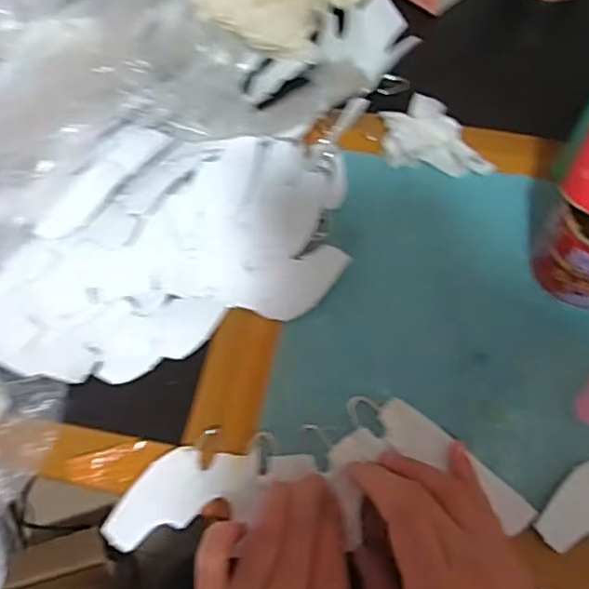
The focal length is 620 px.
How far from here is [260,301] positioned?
1.377 feet

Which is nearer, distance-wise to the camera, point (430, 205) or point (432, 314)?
point (432, 314)

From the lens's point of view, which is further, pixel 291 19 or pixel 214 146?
pixel 291 19

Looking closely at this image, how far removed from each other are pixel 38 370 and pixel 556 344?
0.32 meters

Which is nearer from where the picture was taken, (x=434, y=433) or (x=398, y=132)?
(x=434, y=433)

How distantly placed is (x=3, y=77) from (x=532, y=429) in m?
0.40

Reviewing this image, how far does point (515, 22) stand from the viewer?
0.61 meters

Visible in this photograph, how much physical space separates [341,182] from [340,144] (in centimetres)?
3.7

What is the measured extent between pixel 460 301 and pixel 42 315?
0.27 m

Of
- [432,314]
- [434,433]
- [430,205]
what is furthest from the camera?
[430,205]

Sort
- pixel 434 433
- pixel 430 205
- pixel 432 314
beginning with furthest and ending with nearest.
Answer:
pixel 430 205 → pixel 432 314 → pixel 434 433

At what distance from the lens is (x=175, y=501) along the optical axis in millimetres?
367

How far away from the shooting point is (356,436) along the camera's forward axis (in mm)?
376

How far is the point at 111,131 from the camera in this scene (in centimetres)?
39.8

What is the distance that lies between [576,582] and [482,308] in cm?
16.1

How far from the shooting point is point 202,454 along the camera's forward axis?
0.38 m

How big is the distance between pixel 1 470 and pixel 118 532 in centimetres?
9.1

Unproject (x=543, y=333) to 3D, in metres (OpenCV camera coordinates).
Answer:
(0.158, 0.024, 0.396)

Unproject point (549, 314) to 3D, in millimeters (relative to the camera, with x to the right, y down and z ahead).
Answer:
(165, 12, 403)

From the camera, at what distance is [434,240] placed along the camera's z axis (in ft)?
1.44

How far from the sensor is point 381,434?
378 millimetres

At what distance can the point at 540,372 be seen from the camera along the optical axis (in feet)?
1.26

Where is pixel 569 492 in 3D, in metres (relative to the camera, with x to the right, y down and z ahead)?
(0.156, 0.111, 0.359)
